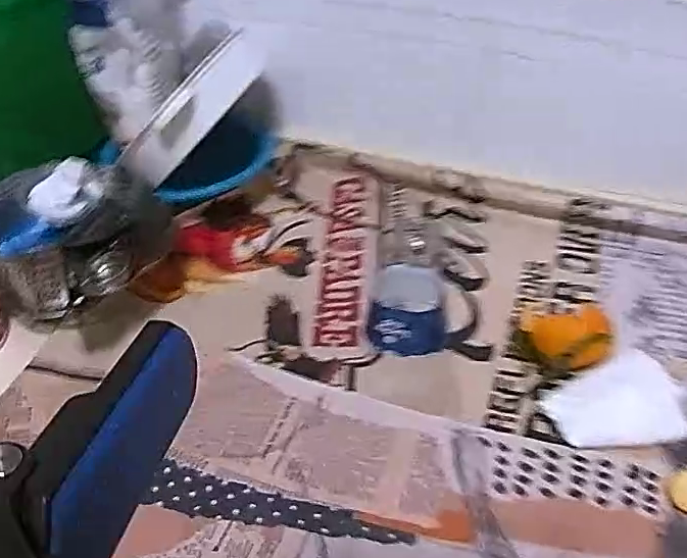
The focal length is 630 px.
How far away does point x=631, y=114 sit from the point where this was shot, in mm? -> I'd say 548 millimetres.
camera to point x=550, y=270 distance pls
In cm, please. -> It's roughly 57.5 centimetres from the lens.
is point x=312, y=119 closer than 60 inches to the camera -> yes
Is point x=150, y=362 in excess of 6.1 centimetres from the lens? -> yes
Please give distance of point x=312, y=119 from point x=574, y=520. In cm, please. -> The distance is about 49.4 centimetres.
